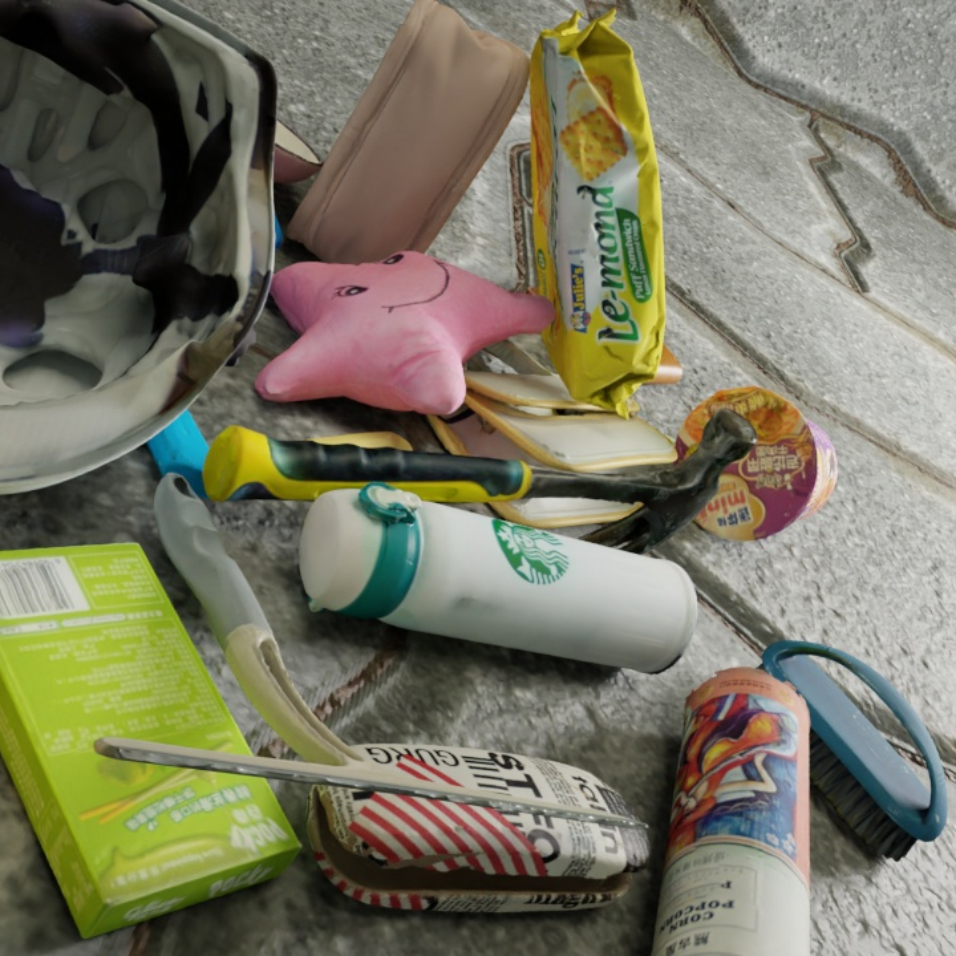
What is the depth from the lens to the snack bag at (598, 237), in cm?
80.4
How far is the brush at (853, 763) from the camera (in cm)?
72.5
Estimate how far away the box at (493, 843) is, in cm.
51.5
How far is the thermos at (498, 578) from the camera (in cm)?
63.7
